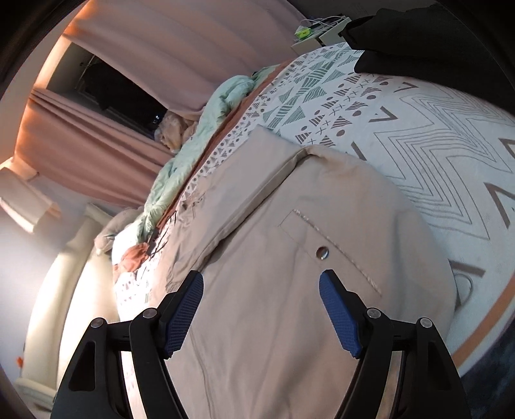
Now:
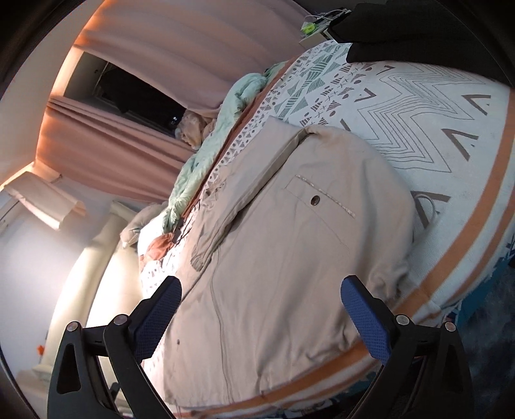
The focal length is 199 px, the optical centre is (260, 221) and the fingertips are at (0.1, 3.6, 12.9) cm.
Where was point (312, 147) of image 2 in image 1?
[314, 173]
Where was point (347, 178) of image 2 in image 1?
[368, 233]
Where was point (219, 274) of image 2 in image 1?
[199, 314]
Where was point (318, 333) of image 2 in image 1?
[325, 413]
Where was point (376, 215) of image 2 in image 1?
[405, 293]
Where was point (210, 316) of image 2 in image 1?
[191, 361]
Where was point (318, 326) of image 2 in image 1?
[325, 406]
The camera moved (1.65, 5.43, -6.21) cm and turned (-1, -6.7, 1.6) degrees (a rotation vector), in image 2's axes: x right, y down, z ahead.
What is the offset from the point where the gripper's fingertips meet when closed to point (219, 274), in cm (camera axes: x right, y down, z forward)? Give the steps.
In image 1: (199, 314)
Lens distortion: too large to triangulate
Depth ≈ 36.9 cm
Right of the camera ≈ -7.8 cm
Down from the camera ≈ 10.2 cm
Offset = (right, down, depth) - fingertips = (-7.8, 10.2, 36.9) - (0.1, 3.6, 12.9) = (-7.9, 6.6, 24.0) cm
Is that point where the fingertips would close? no
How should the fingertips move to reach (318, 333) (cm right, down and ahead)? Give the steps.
In image 1: (325, 413)
Lens distortion: too large to triangulate
Depth ≈ 15.3 cm
Right of the camera ≈ 5.2 cm
Down from the camera ≈ 10.0 cm
Offset = (right, down, depth) - fingertips = (5.2, 10.0, 15.3) - (0.1, 3.6, 12.9) = (5.1, 6.4, 2.4) cm
Is that point where the fingertips would close? no
